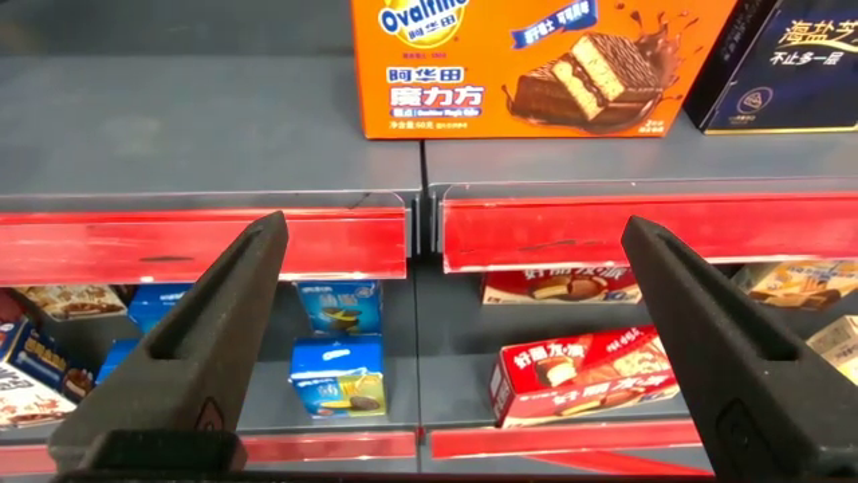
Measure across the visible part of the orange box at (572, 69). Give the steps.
Actual size: about 17.4 cm
Edge pixels: (355, 69), (699, 69)
Apparent size = 699 - 355 = 344 px
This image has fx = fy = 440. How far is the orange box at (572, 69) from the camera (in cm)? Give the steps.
Distance from the camera = focal length * actual size / apparent size = 440 * 17.4 / 344 = 22.3 cm
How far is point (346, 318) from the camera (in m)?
0.543
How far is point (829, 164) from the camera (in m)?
0.242
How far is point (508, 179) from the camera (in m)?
0.235
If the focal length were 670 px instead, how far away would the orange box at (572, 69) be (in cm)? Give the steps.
Distance from the camera = focal length * actual size / apparent size = 670 * 17.4 / 344 = 33.9 cm
